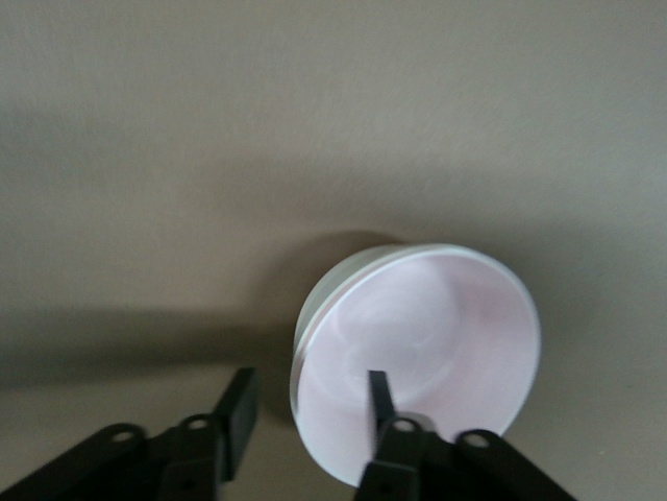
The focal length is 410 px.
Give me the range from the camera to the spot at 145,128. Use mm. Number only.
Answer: 162
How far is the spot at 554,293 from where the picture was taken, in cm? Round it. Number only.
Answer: 25
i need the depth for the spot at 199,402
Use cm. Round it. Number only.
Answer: 20
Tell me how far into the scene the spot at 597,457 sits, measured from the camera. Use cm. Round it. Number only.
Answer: 30
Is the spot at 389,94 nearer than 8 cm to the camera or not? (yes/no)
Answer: no
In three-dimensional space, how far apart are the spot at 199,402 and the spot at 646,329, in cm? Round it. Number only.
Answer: 30
